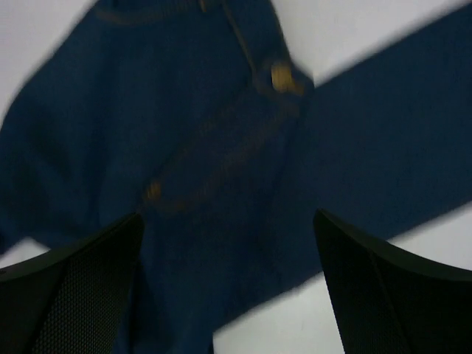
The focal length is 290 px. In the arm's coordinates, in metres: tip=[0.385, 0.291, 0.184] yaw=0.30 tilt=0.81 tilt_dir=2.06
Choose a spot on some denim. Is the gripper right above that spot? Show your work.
Denim: at (155, 116)
Where the gripper would land: (262, 186)
Gap right in the image ≈ -0.110 m
Gap up in the image ≈ 0.075 m
Image right, in the arm's axes = (cos(yaw), sin(yaw)) = (cos(0.30), sin(0.30)) = (0.955, 0.296)
Image up, in the arm's axes = (-sin(yaw), cos(yaw)) = (-0.296, 0.955)
Move = gap right · image right + gap up · image up = -0.110 · (0.955, 0.296) + 0.075 · (-0.296, 0.955) = (-0.127, 0.039) m
Target = tip + move = (0.385, 0.291) + (-0.127, 0.039) = (0.258, 0.330) m
Distance to move = √((-0.127)² + 0.039²) = 0.133 m
Lined up (within 0.02 m)? 0.133 ≥ 0.02, so no
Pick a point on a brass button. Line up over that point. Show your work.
Brass button: at (284, 84)
Where the gripper would land: (262, 186)
Gap right in the image ≈ 0.023 m
Gap up in the image ≈ 0.100 m
Image right, in the arm's axes = (cos(yaw), sin(yaw)) = (cos(0.30), sin(0.30)) = (0.955, 0.296)
Image up, in the arm's axes = (-sin(yaw), cos(yaw)) = (-0.296, 0.955)
Move = gap right · image right + gap up · image up = 0.023 · (0.955, 0.296) + 0.100 · (-0.296, 0.955) = (-0.008, 0.102) m
Target = tip + move = (0.385, 0.291) + (-0.008, 0.102) = (0.377, 0.393) m
Distance to move = √((-0.008)² + 0.102²) = 0.102 m
Lined up before the move (within 0.02 m)? 0.102 ≥ 0.02, so no
